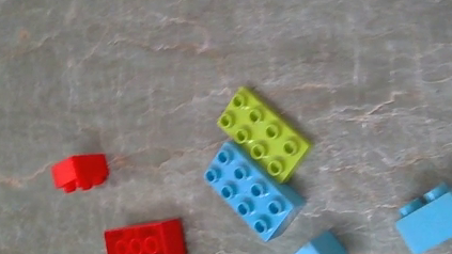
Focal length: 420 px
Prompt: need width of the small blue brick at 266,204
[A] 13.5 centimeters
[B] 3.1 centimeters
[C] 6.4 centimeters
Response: B

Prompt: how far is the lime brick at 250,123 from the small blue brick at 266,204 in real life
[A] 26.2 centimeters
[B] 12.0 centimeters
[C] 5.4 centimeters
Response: C

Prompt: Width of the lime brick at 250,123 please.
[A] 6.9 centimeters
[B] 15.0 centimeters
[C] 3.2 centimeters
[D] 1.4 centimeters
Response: C

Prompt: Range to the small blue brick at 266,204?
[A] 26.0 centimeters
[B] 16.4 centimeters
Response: A

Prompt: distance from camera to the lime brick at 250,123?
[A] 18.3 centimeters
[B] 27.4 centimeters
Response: B

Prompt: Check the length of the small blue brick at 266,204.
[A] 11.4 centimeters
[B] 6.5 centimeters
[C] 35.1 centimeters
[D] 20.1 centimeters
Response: B

